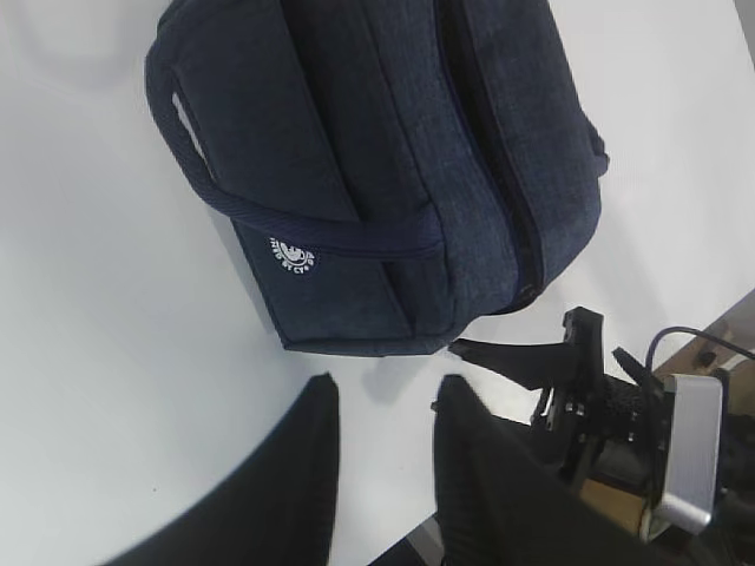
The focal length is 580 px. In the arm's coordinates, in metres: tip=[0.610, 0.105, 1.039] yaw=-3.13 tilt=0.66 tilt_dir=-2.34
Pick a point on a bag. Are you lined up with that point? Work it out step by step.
Bag: at (378, 165)
Going straight down, the gripper lands at: (172, 352)
Error right in the picture: about 0.050 m
Error up in the picture: about 0.084 m
Picture right, in the arm's axes = (cos(yaw), sin(yaw)) = (cos(-3.13), sin(-3.13)) = (-1.000, -0.012)
Picture up, in the arm's axes = (-sin(yaw), cos(yaw)) = (0.012, -1.000)
Move = error right * picture right + error up * picture up = 0.050 * (-1.000, -0.012) + 0.084 * (0.012, -1.000) = (-0.049, -0.085) m
Goal = tip + move = (0.610, 0.105) + (-0.049, -0.085) = (0.561, 0.020) m
Length of the move = sqrt((-0.049)^2 + (-0.085)^2) = 0.098 m
Lined up (within 0.02 m)? 0.098 >= 0.02, so no
